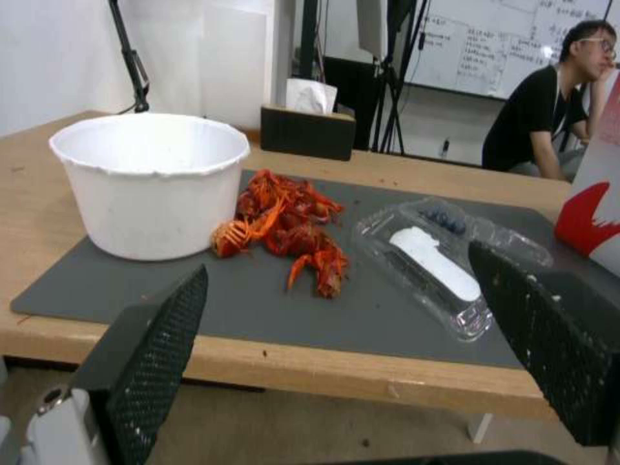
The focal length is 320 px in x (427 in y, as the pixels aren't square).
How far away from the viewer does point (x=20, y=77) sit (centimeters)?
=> About 80.7 centimeters.
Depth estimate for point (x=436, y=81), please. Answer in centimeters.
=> Looks like 258.8 centimeters.
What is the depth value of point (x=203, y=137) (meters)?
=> It's about 0.499 meters away.
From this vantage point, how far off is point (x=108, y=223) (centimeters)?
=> The depth is 34.1 centimeters.
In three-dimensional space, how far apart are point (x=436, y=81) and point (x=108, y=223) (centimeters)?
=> ~274.5 centimeters
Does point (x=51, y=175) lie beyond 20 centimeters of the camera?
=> yes
